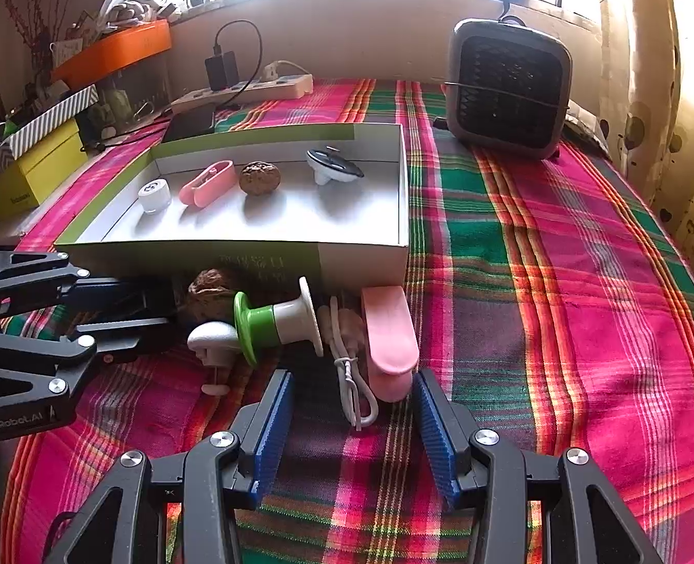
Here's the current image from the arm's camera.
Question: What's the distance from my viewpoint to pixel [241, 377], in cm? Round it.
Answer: 13 centimetres.

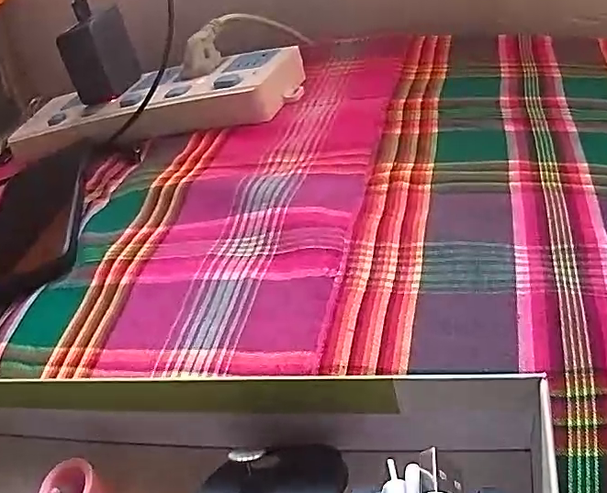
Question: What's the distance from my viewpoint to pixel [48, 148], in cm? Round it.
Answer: 43 centimetres.

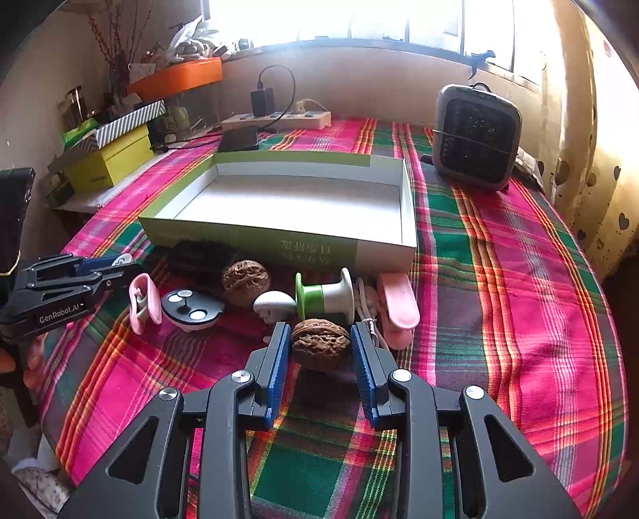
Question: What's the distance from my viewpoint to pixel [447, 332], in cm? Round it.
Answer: 14 centimetres.

